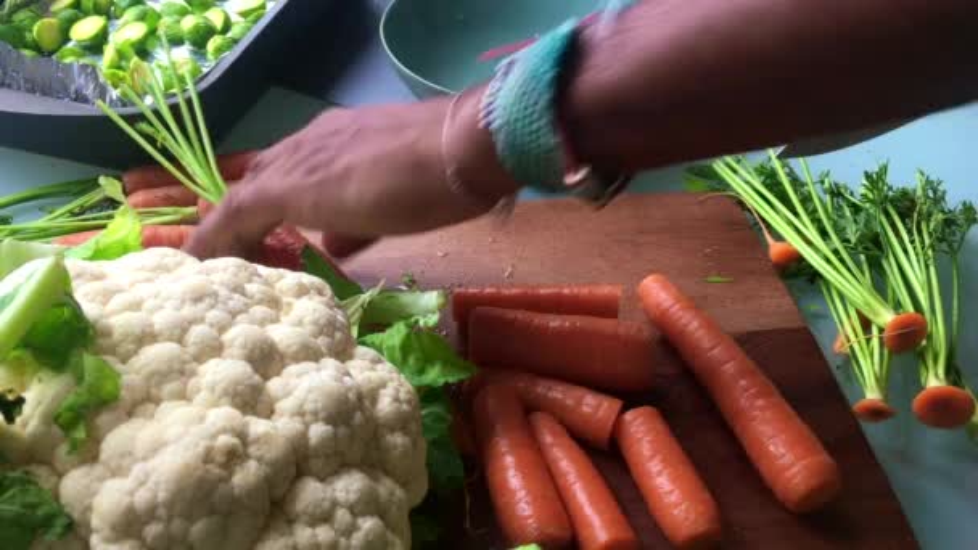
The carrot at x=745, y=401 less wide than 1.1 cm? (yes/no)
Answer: no
